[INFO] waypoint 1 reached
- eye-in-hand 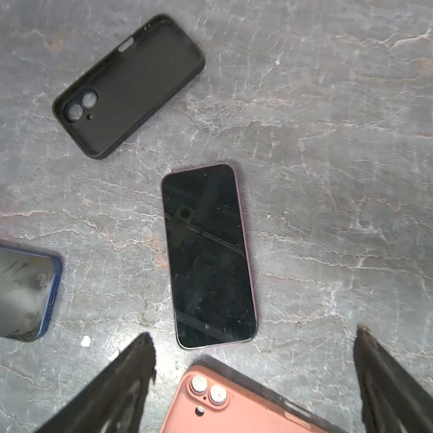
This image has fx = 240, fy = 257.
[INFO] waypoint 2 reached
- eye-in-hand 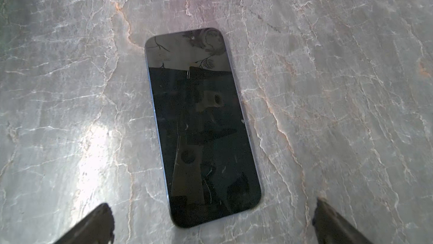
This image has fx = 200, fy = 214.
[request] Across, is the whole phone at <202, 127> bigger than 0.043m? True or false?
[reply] true
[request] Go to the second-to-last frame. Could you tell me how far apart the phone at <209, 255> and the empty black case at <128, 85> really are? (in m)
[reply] 0.184m
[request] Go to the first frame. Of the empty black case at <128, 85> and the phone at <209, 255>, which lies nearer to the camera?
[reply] the phone
